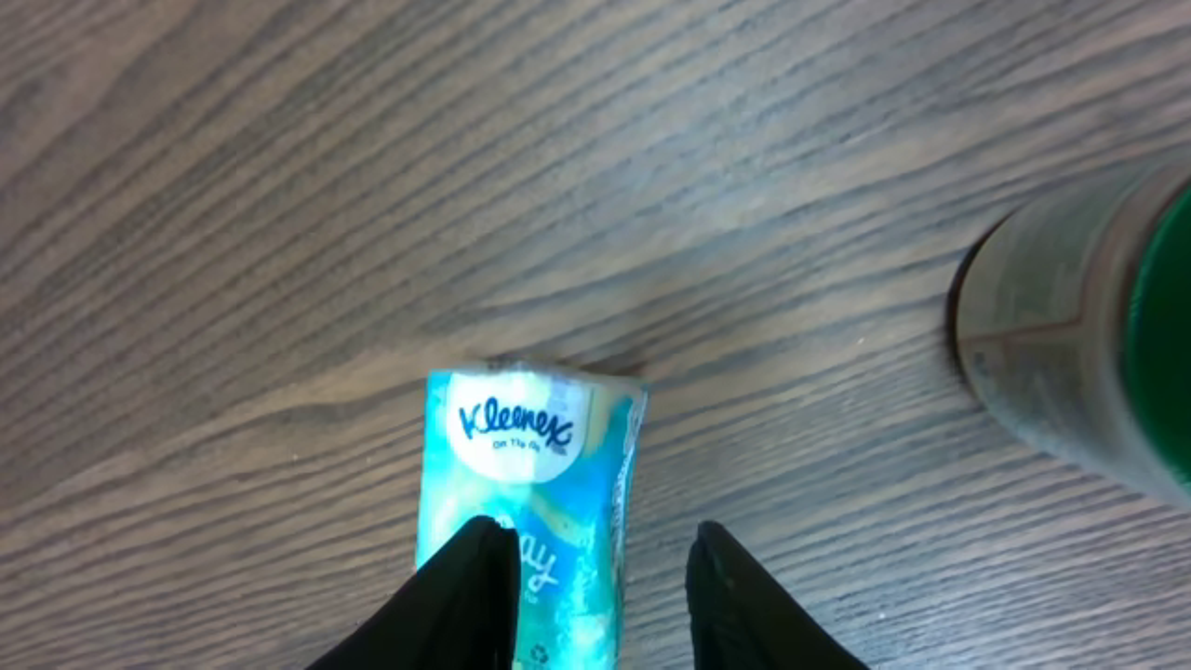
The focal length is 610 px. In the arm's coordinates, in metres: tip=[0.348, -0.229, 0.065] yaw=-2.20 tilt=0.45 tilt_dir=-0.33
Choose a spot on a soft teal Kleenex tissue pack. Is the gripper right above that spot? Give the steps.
Soft teal Kleenex tissue pack: pixel (531, 425)
Going straight down, the gripper lands at: (619, 478)
Offset right in the picture ≈ -0.019 m
Offset up in the picture ≈ 0.013 m
Picture right, in the arm's axes = (cos(yaw), sin(yaw)) = (cos(-2.20), sin(-2.20)) = (-0.589, -0.808)
Picture up, in the arm's axes = (-sin(yaw), cos(yaw)) = (0.808, -0.589)
Move = offset right × picture right + offset up × picture up = -0.019 × (-0.589, -0.808) + 0.013 × (0.808, -0.589) = (0.022, 0.008) m
Target = tip + move = (0.348, -0.229) + (0.022, 0.008) = (0.370, -0.221) m
Distance to move = √(0.022² + 0.008²) = 0.023 m
Lined up (within 0.02 m)? 0.023 ≥ 0.02, so no
